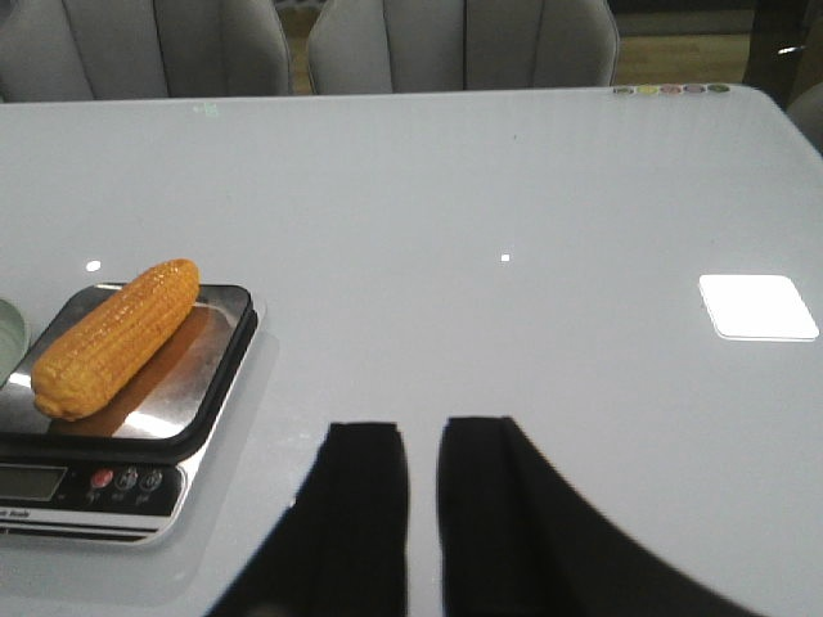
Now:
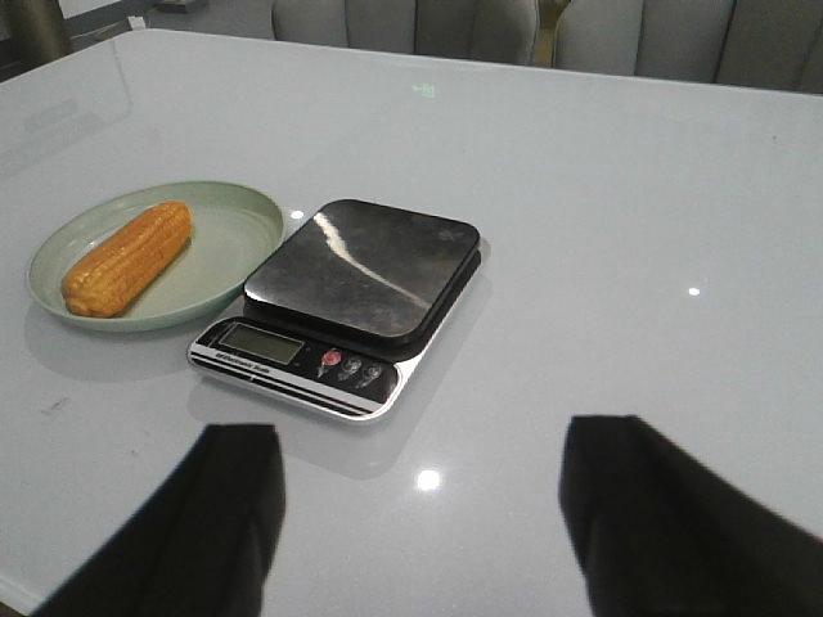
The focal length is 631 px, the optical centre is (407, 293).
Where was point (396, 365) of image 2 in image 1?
[179, 466]
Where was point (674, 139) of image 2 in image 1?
[429, 152]
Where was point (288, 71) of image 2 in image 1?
[20, 141]
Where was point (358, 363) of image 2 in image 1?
[133, 475]
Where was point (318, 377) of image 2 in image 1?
[89, 505]
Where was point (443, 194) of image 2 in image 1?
[213, 252]
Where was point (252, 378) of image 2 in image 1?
[8, 529]
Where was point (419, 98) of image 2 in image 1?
[175, 149]
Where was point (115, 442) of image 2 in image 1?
out of view
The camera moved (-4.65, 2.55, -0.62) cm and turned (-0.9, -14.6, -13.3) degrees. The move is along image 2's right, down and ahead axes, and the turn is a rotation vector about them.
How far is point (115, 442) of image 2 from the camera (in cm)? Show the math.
Match in image 1: out of view, so can't triangulate
Depth ≈ 39.3 cm
